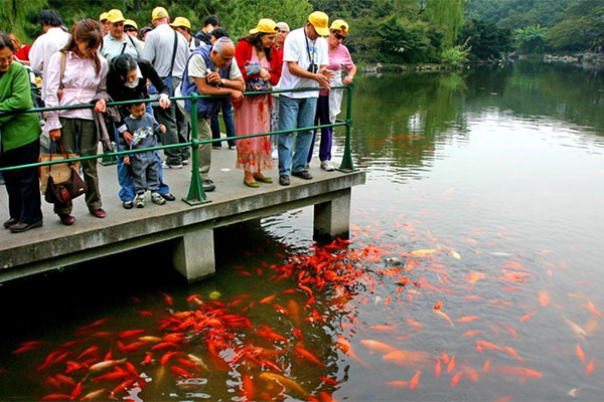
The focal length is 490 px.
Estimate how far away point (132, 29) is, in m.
7.51
